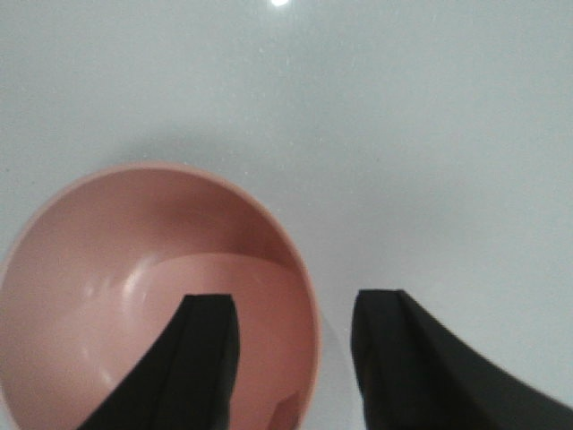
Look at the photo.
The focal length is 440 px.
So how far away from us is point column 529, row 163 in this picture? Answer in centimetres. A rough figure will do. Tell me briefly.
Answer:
Around 21 cm.
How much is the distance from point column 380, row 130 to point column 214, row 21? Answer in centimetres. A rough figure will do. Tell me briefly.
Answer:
Straight line: 11 cm.
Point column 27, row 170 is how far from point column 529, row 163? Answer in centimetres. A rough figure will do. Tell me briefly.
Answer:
About 26 cm.
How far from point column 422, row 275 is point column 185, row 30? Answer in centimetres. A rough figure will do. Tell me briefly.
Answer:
18 cm or so.
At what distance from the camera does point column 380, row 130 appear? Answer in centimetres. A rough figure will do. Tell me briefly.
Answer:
Close to 22 cm.
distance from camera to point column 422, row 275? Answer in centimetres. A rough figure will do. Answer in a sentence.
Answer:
It's 22 cm away.
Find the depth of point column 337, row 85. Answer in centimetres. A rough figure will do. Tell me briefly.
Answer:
23 cm or so.
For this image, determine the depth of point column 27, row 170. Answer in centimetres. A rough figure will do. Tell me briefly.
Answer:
About 25 cm.
